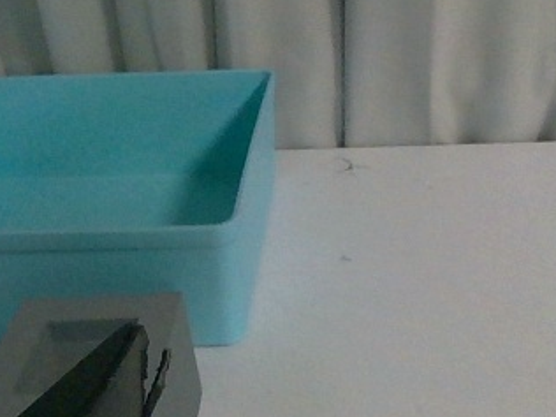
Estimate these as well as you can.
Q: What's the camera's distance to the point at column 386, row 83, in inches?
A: Roughly 25.3in from the viewpoint.
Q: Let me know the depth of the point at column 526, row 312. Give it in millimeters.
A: Estimated at 478mm.
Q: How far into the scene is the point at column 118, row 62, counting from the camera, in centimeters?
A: It's about 65.0cm away.
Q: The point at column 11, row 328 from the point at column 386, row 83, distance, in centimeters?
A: Roughly 39.6cm.
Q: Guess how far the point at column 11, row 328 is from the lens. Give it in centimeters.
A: Maybe 38.3cm.
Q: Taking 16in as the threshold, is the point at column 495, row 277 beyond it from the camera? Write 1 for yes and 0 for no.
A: 1
